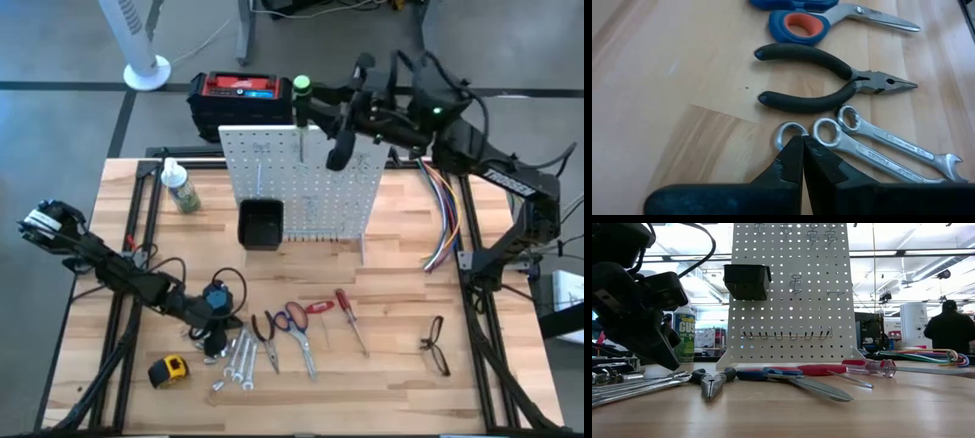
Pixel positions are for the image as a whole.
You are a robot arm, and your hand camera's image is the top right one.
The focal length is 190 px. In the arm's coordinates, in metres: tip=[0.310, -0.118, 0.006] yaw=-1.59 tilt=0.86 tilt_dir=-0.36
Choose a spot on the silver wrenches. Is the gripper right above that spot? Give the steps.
Silver wrenches: at (870, 153)
Spot straight below the gripper: (792, 149)
Gap right in the image ≈ 0.058 m
Gap up in the image ≈ 0.000 m
Image right, in the arm's axes = (cos(yaw), sin(yaw)) = (cos(-1.59), sin(-1.59)) = (-0.019, -1.000)
Image up, in the arm's axes = (-sin(yaw), cos(yaw)) = (1.000, -0.019)
Move = gap right × image right + gap up × image up = 0.058 × (-0.019, -1.000) + 0.000 × (1.000, -0.019) = (-0.001, -0.058) m
Goal = tip + move = (0.310, -0.118) + (-0.001, -0.058) = (0.309, -0.176) m
Length of the move = √((-0.001)² + (-0.058)²) = 0.058 m
Lined up (within 0.02 m)? 0.058 ≥ 0.02, so no
